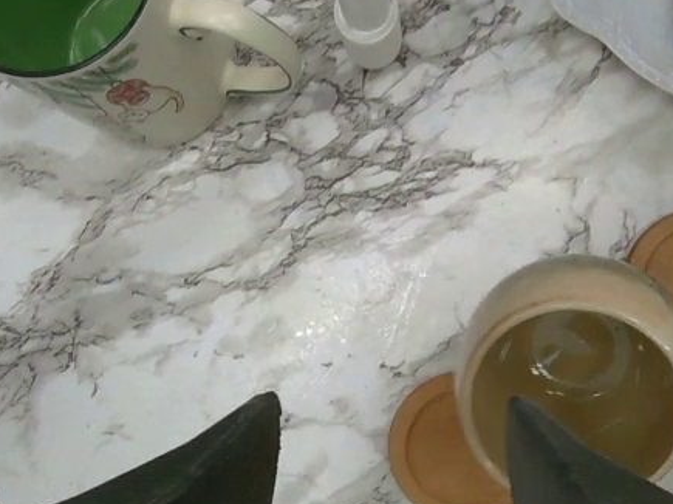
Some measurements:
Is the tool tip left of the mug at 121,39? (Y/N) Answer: N
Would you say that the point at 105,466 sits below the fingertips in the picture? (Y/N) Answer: Y
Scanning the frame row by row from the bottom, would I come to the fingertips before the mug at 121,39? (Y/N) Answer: Y
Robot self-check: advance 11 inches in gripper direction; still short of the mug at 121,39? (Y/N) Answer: N
